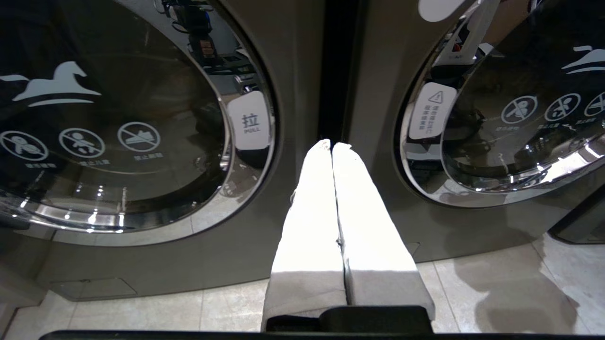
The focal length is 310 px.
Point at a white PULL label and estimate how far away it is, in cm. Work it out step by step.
Position in the image: (437, 95)
Edges: (421, 138), (441, 84)
Apparent size = √((441 − 421)² + (138 − 84)²) = 58 px
Physical size ≈ 9.0 cm
Distance from the camera = focal length × physical size / apparent size = 310 × 9.0 / 58 = 48.1 cm
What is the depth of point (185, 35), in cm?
33.8
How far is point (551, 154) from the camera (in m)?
0.597
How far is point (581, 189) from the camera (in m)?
0.718
